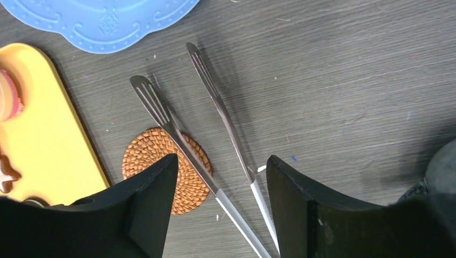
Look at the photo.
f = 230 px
### What lateral offset do the fingertips have to make up to be aligned with the yellow tray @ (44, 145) (m)? Positive means right.
-0.217

### What's the forward offset of the yellow tray from the fingertips along the tool axis (m)?
0.086

